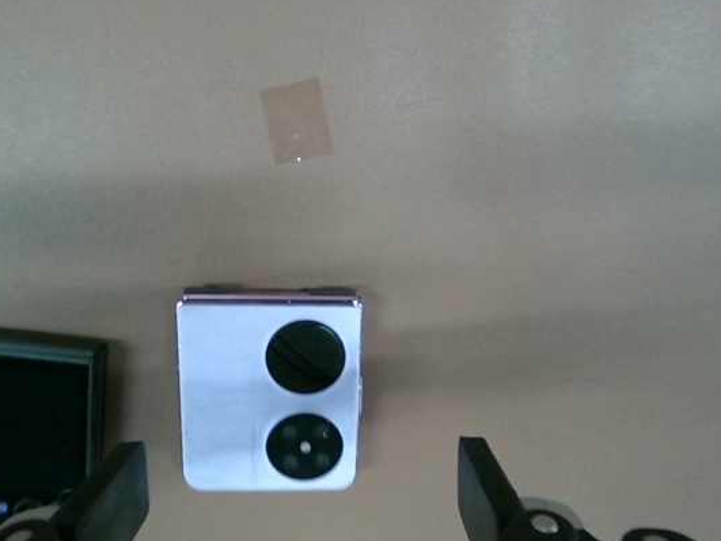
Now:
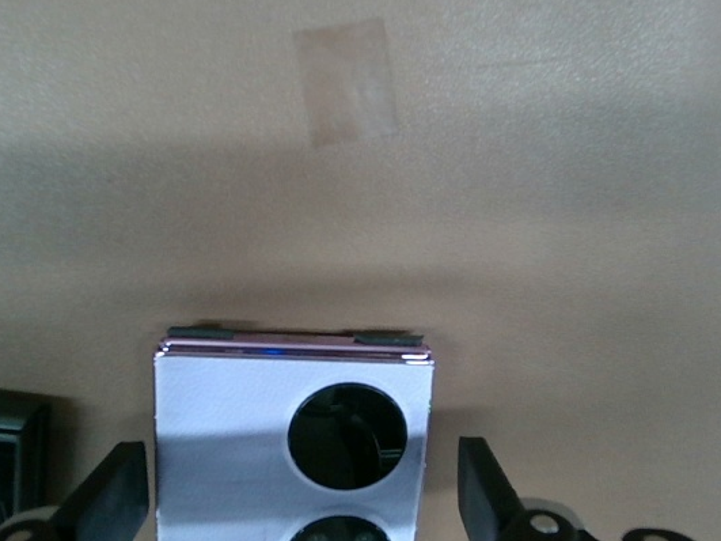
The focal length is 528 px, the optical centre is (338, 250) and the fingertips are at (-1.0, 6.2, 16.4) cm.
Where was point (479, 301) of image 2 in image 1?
[398, 266]
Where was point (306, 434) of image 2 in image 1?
[278, 356]
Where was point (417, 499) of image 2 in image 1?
[356, 401]
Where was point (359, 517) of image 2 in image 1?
[316, 414]
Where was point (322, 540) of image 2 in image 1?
[292, 431]
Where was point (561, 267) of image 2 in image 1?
[454, 242]
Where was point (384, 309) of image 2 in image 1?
[330, 272]
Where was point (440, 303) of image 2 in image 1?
[369, 268]
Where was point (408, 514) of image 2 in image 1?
[350, 412]
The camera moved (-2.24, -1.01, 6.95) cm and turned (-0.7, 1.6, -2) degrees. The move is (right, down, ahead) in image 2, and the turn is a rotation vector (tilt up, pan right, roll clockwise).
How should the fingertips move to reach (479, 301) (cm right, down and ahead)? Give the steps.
Same point in image 1: (398, 266)
Lens distortion: small
Corrected for the turn = (398, 266) rotated by (0.7, -1.6, 2) degrees = (383, 261)
Parallax in x = 383 - 479 = -96 px
Pixels from centre = 383 - 338 = 45 px
Depth = (focal length * move right - pixels from centre * move ahead) / parallax = (528 * (-2.24) - 45 * 6.95) / (-96) = (-1182.72 - 312.75) / (-96) = -1495.47 / (-96) = 15.6 cm
Right of the camera = (x - centre x) * depth / focal length = (479 - 338) * 15.6 / 528 = 4.2 cm
Down from the camera = (y - centre y) * depth / focal length = (301 - 250) * 15.6 / 528 = 1.5 cm
From the fingertips = (right, down, depth) - fingertips = (4.2, 1.5, 15.6) - (-1.0, 6.2, 16.4) = (5.2, -4.7, -0.8) cm
Between the fingers? no
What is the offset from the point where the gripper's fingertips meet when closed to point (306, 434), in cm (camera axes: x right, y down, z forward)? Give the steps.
Same point in image 1: (278, 356)
Lens distortion: small
Corrected for the turn = (278, 356) rotated by (0.7, -1.6, 2) degrees = (260, 347)
Parallax in y = 347 - 434 = -87 px
Pixels from centre = 347 - 250 = 97 px
Depth = (focal length * move down - pixels from centre * move ahead) / parallax = (528 * (-1.01) - 97 * 6.95) / (-87) = (-533.28 - 674.15) / (-87) = -1207.43 / (-87) = 13.9 cm
Right of the camera = (x - centre x) * depth / focal length = (306 - 338) * 13.9 / 528 = -0.8 cm
Down from the camera = (y - centre y) * depth / focal length = (434 - 250) * 13.9 / 528 = 4.8 cm
From the fingertips = (right, down, depth) - fingertips = (-0.8, 4.8, 13.9) - (-1.0, 6.2, 16.4) = (0.2, -1.4, -2.5) cm
Between the fingers? maybe
